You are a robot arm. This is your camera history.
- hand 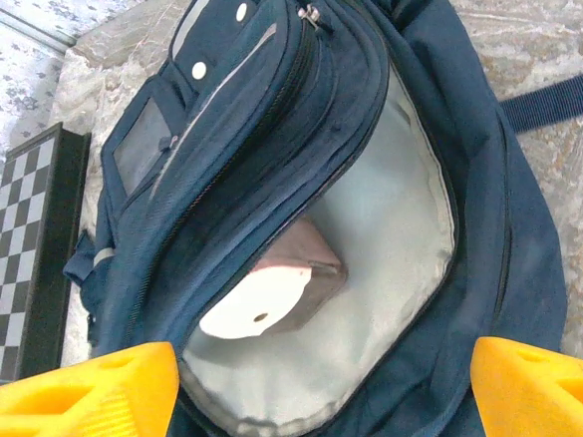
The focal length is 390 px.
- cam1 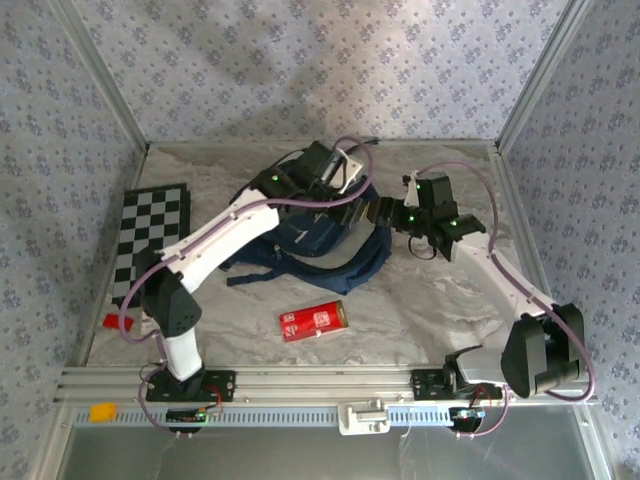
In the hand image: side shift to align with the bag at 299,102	0.8 cm to the left
